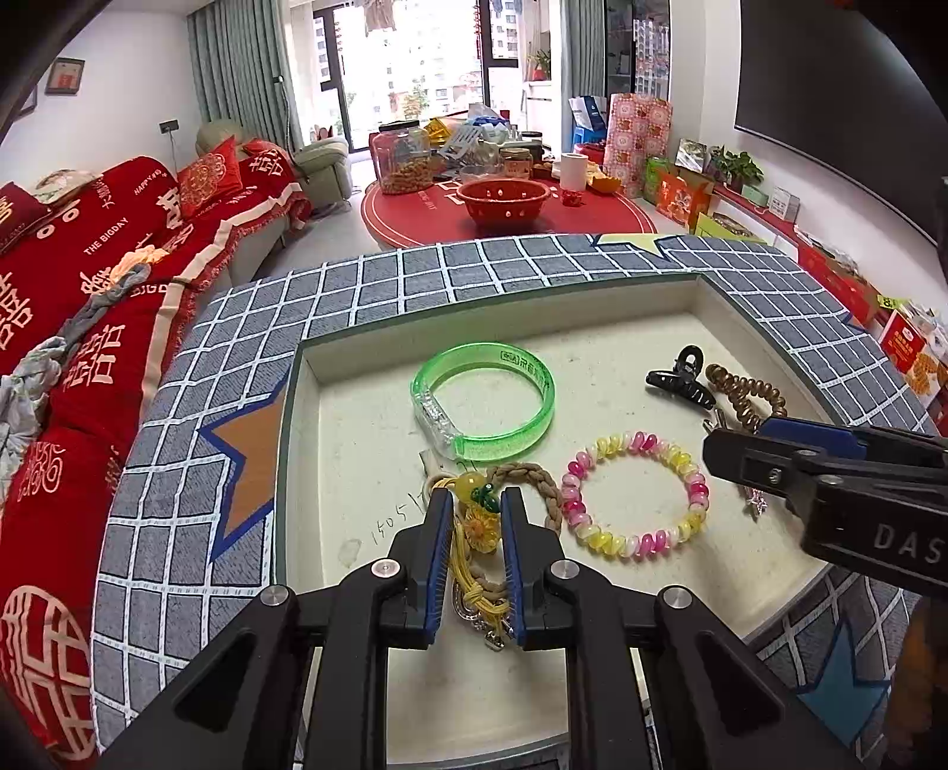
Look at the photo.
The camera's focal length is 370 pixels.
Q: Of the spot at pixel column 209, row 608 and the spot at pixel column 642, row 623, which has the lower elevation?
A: spot at pixel column 209, row 608
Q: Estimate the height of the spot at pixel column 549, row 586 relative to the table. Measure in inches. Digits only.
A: 2.9
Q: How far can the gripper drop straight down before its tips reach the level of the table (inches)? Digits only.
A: 1.3
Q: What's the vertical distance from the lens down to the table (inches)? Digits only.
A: 6.0
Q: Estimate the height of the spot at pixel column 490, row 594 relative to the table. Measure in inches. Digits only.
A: 0.7
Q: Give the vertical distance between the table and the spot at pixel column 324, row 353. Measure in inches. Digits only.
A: 1.0
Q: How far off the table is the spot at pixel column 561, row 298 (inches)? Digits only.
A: 1.1
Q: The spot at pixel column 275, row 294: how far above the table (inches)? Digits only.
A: 0.0
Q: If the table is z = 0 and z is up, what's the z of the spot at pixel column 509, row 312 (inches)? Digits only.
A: 1.0
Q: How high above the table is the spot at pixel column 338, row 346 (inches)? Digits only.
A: 1.1
